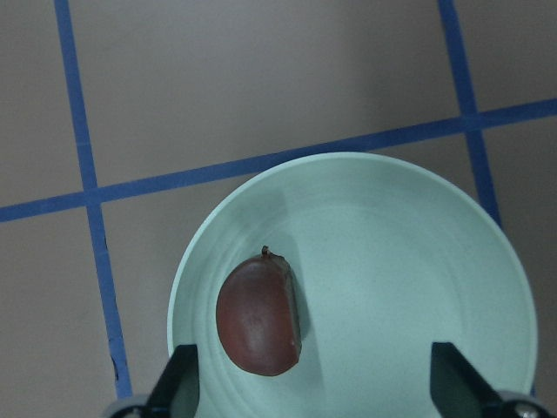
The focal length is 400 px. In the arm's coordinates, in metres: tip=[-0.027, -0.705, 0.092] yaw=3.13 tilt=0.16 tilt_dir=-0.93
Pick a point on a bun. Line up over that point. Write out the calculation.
Bun: at (258, 314)
Going straight down, the gripper lands at: (315, 308)
Gap right in the image ~ -0.028 m
Gap up in the image ~ 0.005 m
Image right, in the arm's axes = (cos(yaw), sin(yaw)) = (cos(3.13), sin(3.13)) = (-1.000, 0.012)
Image up, in the arm's axes = (-sin(yaw), cos(yaw)) = (-0.012, -1.000)
Move = gap right * image right + gap up * image up = -0.028 * (-1.000, 0.012) + 0.005 * (-0.012, -1.000) = (0.028, -0.005) m
New position = tip + move = (-0.027, -0.705) + (0.028, -0.005) = (0.001, -0.710) m
Distance to move = sqrt(0.028**2 + (-0.005)**2) = 0.028 m
Lined up already (within 0.02 m)? 0.028 >= 0.02, so no
